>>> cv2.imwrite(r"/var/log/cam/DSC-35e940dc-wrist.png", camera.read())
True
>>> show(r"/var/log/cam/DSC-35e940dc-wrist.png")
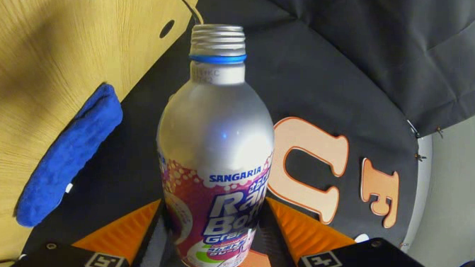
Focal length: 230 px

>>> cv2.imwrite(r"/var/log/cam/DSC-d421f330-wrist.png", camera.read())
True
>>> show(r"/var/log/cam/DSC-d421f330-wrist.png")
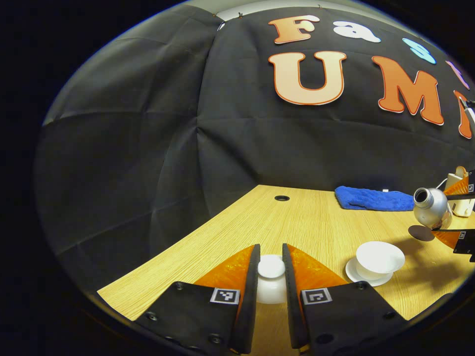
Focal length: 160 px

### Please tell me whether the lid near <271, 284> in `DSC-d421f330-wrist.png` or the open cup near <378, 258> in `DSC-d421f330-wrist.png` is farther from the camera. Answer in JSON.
{"value": "open cup"}

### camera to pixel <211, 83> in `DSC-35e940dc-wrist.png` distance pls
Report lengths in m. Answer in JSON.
{"value_m": 0.094}

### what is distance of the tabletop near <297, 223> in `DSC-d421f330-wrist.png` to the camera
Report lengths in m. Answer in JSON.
{"value_m": 0.372}

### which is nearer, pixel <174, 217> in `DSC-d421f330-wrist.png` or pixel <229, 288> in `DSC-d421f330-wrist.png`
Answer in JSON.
{"value": "pixel <229, 288> in `DSC-d421f330-wrist.png`"}

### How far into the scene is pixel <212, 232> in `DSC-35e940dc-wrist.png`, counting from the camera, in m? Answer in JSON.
{"value_m": 0.114}

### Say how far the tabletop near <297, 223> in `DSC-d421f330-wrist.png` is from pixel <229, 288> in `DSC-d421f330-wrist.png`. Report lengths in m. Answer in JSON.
{"value_m": 0.341}

